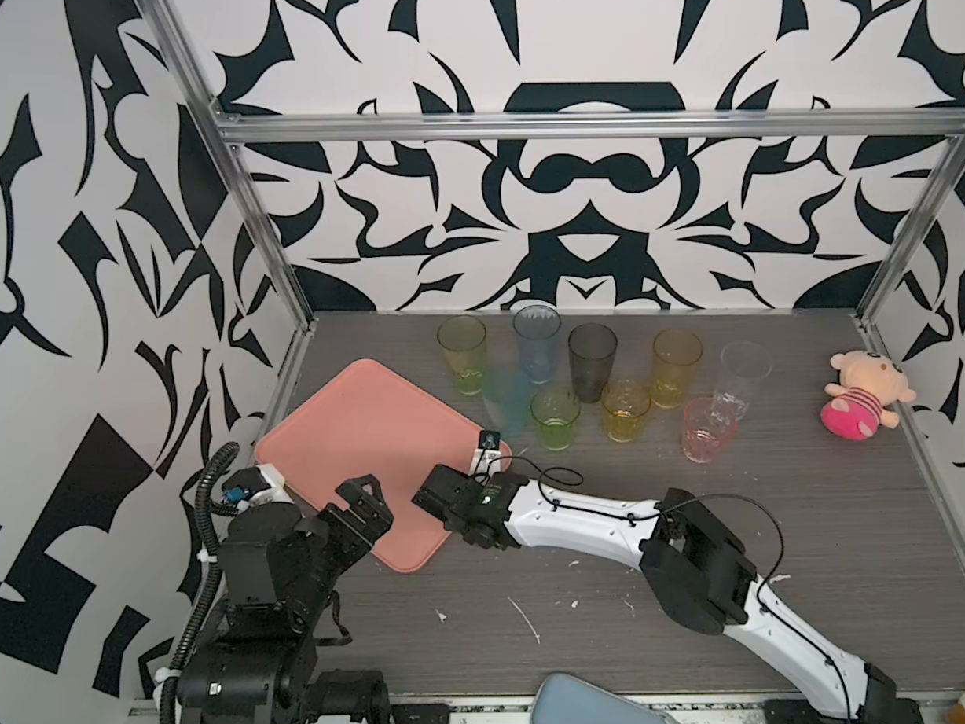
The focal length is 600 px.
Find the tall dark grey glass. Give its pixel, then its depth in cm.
(592, 347), 102.2 cm
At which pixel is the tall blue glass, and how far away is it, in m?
(537, 326), 1.066 m
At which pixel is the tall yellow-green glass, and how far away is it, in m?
(461, 337), 1.015 m
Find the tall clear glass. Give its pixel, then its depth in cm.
(744, 363), 98.3 cm
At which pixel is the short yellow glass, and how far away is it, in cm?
(623, 402), 104.9 cm
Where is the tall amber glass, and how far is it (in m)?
(676, 350), 1.005 m
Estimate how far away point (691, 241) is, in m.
1.173
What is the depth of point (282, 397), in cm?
116.4
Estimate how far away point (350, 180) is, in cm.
104.6
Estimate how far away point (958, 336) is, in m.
1.015
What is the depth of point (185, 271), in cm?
89.9
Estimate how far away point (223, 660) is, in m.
0.447
